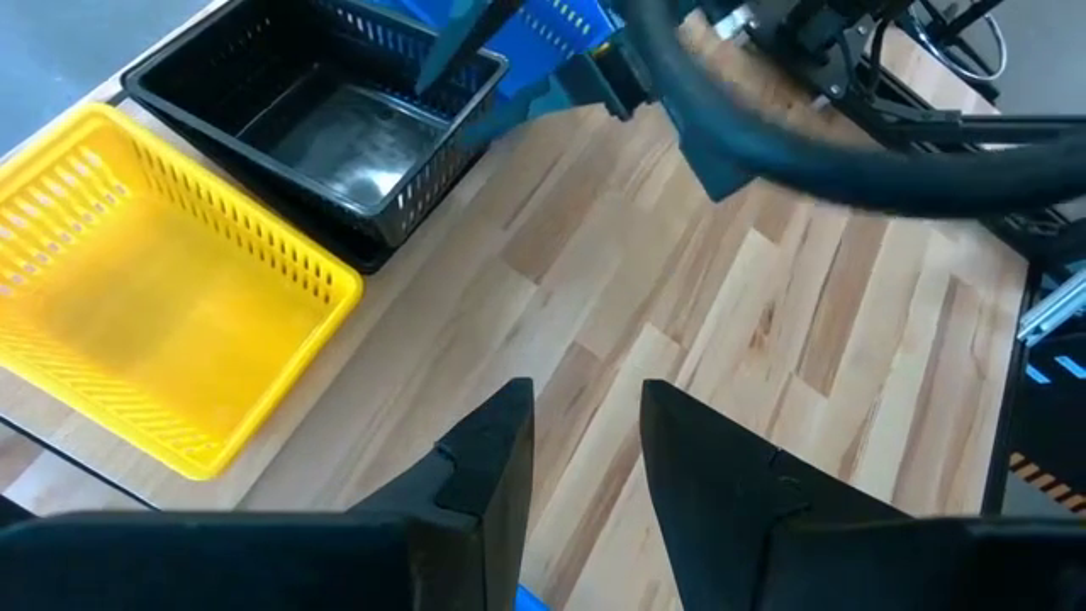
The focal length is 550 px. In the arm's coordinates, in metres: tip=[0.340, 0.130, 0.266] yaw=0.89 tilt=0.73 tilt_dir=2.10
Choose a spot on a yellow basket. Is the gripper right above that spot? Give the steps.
Yellow basket: pixel (175, 302)
Where the gripper would land: (438, 471)
Gap right in the image: about -0.171 m
Gap up in the image: about 0.100 m
Image right, in the arm's axes = (cos(yaw), sin(yaw)) = (cos(0.89), sin(0.89)) = (0.629, 0.777)
Image up, in the arm's axes = (-sin(yaw), cos(yaw)) = (-0.777, 0.629)
Move = gap right * image right + gap up * image up = -0.171 * (0.629, 0.777) + 0.100 * (-0.777, 0.629) = (-0.185, -0.070) m
Target = tip + move = (0.340, 0.130) + (-0.185, -0.070) = (0.155, 0.060) m
Length of the move = sqrt((-0.185)^2 + (-0.070)^2) = 0.198 m
Lined up (within 0.02 m)? 0.198 >= 0.02, so no
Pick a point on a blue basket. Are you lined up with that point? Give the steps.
Blue basket: pixel (555, 33)
Where the gripper would land: (438, 471)
Gap right in the image: about 0.064 m
Gap up in the image: about 0.329 m
Image right, in the arm's axes = (cos(yaw), sin(yaw)) = (cos(0.89), sin(0.89)) = (0.629, 0.777)
Image up, in the arm's axes = (-sin(yaw), cos(yaw)) = (-0.777, 0.629)
Move = gap right * image right + gap up * image up = 0.064 * (0.629, 0.777) + 0.329 * (-0.777, 0.629) = (-0.215, 0.257) m
Target = tip + move = (0.340, 0.130) + (-0.215, 0.257) = (0.125, 0.387) m
Length of the move = sqrt((-0.215)^2 + 0.257^2) = 0.335 m
Lined up (within 0.02 m)? 0.335 >= 0.02, so no
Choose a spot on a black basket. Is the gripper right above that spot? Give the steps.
Black basket: pixel (280, 85)
Where the gripper would land: (438, 471)
Gap right in the image: about -0.133 m
Gap up in the image: about 0.273 m
Image right, in the arm's axes = (cos(yaw), sin(yaw)) = (cos(0.89), sin(0.89)) = (0.629, 0.777)
Image up, in the arm's axes = (-sin(yaw), cos(yaw)) = (-0.777, 0.629)
Move = gap right * image right + gap up * image up = -0.133 * (0.629, 0.777) + 0.273 * (-0.777, 0.629) = (-0.296, 0.068) m
Target = tip + move = (0.340, 0.130) + (-0.296, 0.068) = (0.044, 0.198) m
Length of the move = sqrt((-0.296)^2 + 0.068^2) = 0.304 m
Lined up (within 0.02 m)? 0.304 >= 0.02, so no
